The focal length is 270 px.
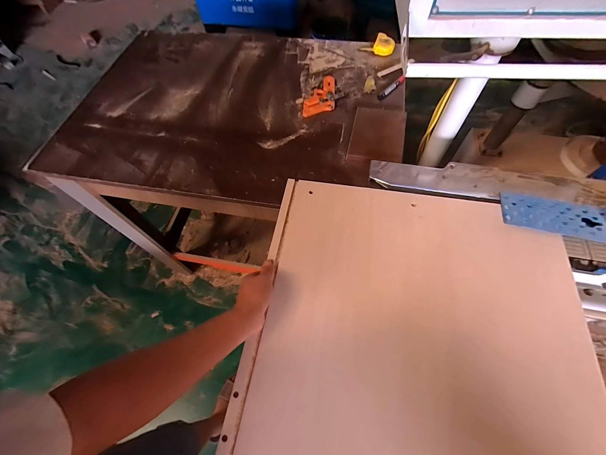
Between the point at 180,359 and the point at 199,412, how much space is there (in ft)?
3.254

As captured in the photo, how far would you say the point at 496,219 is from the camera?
58.7cm

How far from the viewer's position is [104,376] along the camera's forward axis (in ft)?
1.098

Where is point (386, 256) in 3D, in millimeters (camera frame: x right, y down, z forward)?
(173, 60, 565)

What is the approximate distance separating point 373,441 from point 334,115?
76.9 cm

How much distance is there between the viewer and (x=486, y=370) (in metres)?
0.455

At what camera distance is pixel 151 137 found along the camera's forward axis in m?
0.791

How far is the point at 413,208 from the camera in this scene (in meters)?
0.620

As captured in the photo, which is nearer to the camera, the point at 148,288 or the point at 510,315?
the point at 510,315

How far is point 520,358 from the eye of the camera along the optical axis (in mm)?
457

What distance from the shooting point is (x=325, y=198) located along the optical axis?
0.642 meters

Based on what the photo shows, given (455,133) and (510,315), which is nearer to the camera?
(510,315)

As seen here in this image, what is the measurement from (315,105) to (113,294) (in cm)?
151.3

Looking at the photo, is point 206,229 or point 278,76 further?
point 206,229

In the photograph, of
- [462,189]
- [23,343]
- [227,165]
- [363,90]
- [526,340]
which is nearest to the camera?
[526,340]

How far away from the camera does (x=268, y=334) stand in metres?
0.502

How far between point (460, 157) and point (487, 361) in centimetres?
100.2

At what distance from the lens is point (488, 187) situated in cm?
63.0

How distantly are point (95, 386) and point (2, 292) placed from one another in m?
2.061

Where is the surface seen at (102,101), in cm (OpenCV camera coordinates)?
(-63.0, -39.7, 86.2)

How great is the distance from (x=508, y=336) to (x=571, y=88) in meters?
0.851

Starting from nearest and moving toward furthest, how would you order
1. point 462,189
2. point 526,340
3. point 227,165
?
point 526,340 < point 462,189 < point 227,165

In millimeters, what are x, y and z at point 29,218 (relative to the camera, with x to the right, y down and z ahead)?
(-1730, -55, 1735)
